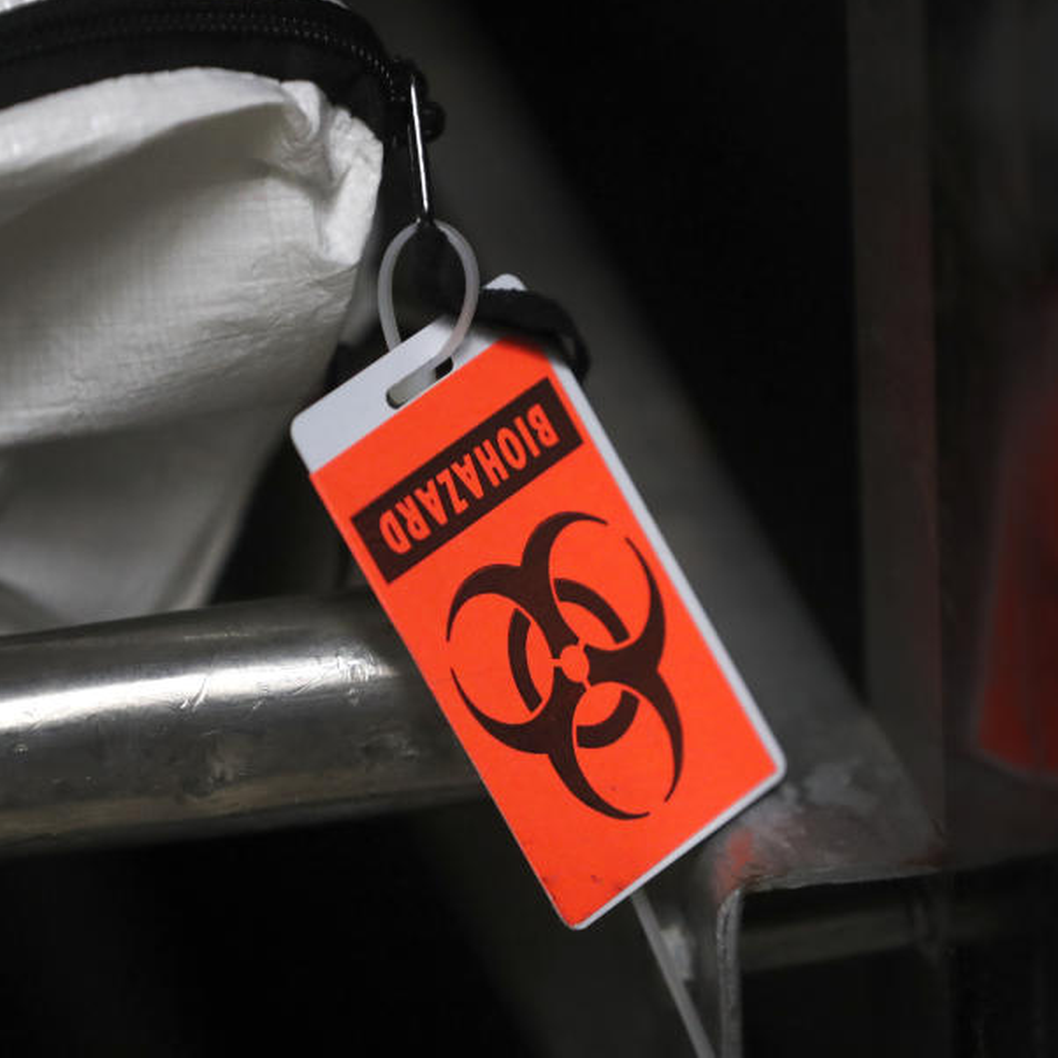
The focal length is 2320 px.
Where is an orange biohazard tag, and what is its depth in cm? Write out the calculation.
Pixel: (542, 614)
Opposite edges: (394, 350), (679, 851)
Apparent span = sqrt((679 - 394)^2 + (851 - 350)^2) = 576 px
Actual span ≈ 8.5 cm
Distance from the camera = focal length * actual span / apparent span = 2320 * 8.5 / 576 = 34.2 cm
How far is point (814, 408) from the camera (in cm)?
41.2
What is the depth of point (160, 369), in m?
0.355
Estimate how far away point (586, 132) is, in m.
0.463
